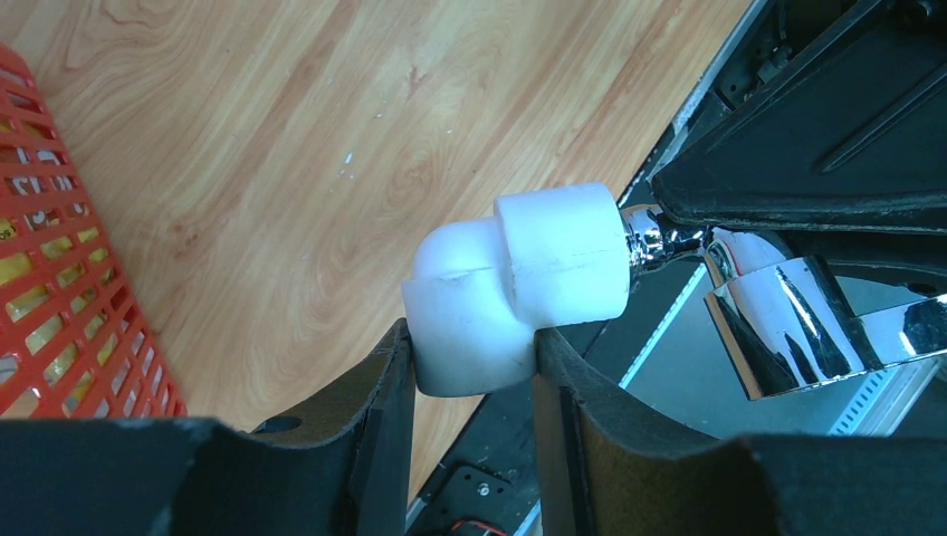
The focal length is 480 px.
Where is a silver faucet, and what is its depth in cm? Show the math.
Position in the image: (800, 343)
Edge pixels: (745, 391), (793, 256)
Apparent size = √((793 - 745)² + (391 - 256)²) = 143 px
Real size ≈ 3.4 cm
Distance = focal length · real size / apparent size = 480 · 3.4 / 143 = 11.4 cm
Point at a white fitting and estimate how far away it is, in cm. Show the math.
Position in the image: (520, 270)
Edge pixels: (406, 309), (629, 271)
Apparent size = √((629 - 406)² + (309 - 271)²) = 226 px
Real size ≈ 5.7 cm
Distance = focal length · real size / apparent size = 480 · 5.7 / 226 = 12.1 cm
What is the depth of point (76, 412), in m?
0.205
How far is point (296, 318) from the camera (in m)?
0.371
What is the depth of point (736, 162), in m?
0.117
